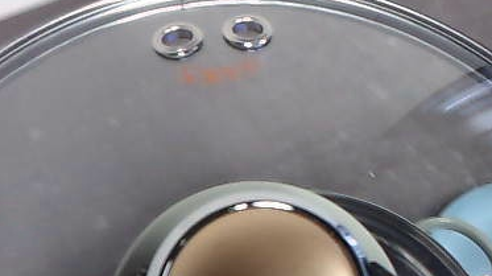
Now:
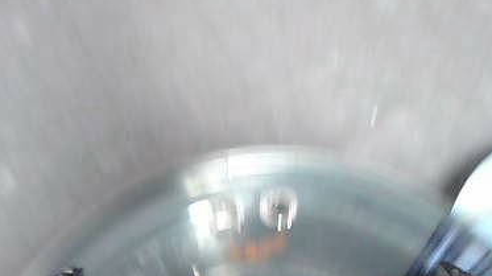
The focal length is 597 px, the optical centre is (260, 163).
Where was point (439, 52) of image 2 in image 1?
[419, 124]
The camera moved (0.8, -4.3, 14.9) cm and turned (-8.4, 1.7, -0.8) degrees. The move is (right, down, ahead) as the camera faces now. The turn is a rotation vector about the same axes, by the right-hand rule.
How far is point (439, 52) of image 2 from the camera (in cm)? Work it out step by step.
Match in image 1: (419, 124)
Lens distortion: small
With the camera's turn undone = (419, 124) rotated by (8.4, -1.7, 0.8) degrees = (404, 37)
Parallax in x = 404 - 439 = -35 px
Pixels from centre = 404 - 260 = 144 px
Depth = (focal length * move right - pixels from centre * move ahead) / parallax = (597 * 0.8 - 144 * 14.9) / (-35) = (477.6 - 2145.6) / (-35) = -1668 / (-35) = 47.7 cm
